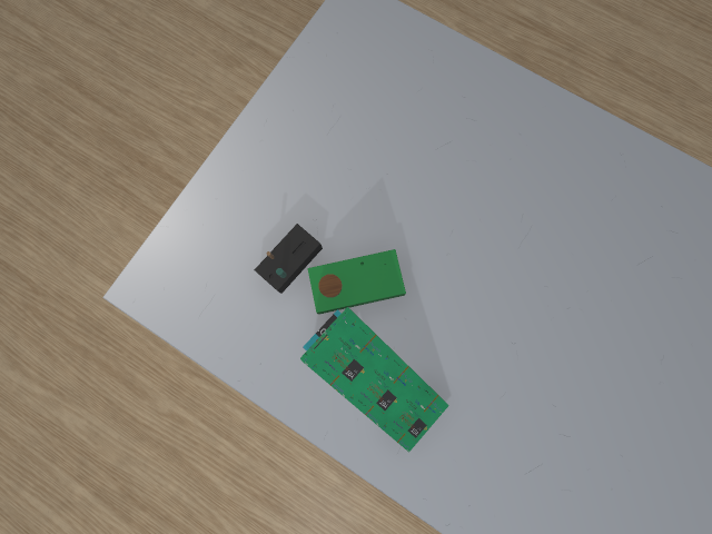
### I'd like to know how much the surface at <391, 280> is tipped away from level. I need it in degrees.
0

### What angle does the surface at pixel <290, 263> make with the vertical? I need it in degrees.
89

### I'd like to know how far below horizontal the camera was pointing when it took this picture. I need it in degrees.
79

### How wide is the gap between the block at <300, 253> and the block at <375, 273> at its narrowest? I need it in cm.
1.1

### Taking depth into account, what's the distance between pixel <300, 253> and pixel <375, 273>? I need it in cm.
12.7

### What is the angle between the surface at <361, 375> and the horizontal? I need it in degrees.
30

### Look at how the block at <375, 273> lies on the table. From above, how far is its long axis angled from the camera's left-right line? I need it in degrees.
12

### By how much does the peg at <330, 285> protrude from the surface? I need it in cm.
0.8

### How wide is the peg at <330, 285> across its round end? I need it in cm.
3.8

